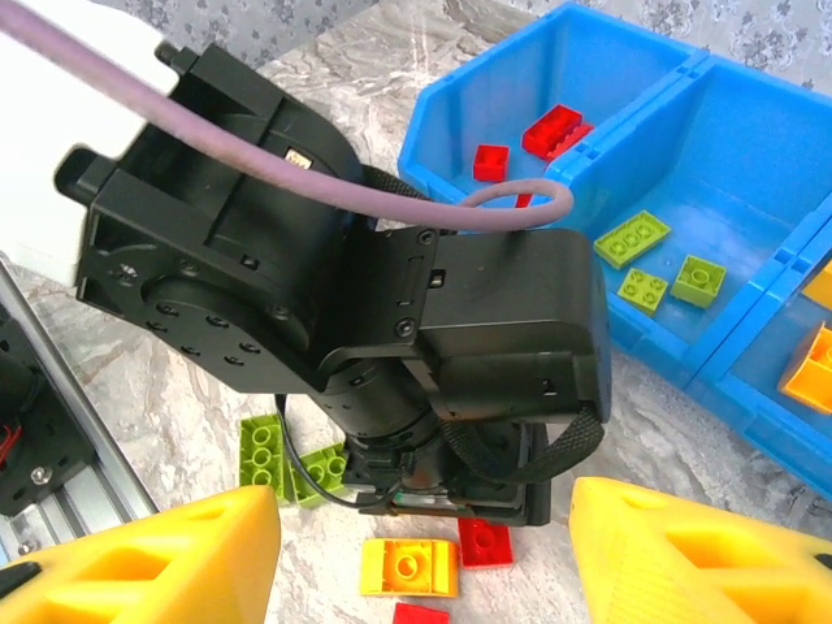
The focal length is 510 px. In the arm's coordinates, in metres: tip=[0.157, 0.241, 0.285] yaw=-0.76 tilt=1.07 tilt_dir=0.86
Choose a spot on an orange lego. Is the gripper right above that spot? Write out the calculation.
Orange lego: pixel (410, 568)
Where the gripper would land: below the image
Gap right in the image ≈ -0.031 m
Gap up in the image ≈ 0.030 m
Image right, in the arm's axes = (cos(yaw), sin(yaw)) = (cos(-0.76), sin(-0.76)) = (0.725, -0.689)
Image up, in the arm's axes = (-sin(yaw), cos(yaw)) = (0.689, 0.725)
Move = gap right × image right + gap up × image up = -0.031 × (0.725, -0.689) + 0.030 × (0.689, 0.725) = (-0.002, 0.043) m
Goal = tip + move = (0.157, 0.241) + (-0.002, 0.043) = (0.155, 0.284) m
Length of the move = √((-0.002)² + 0.043²) = 0.043 m
Lined up (within 0.02 m)? 0.043 ≥ 0.02, so no
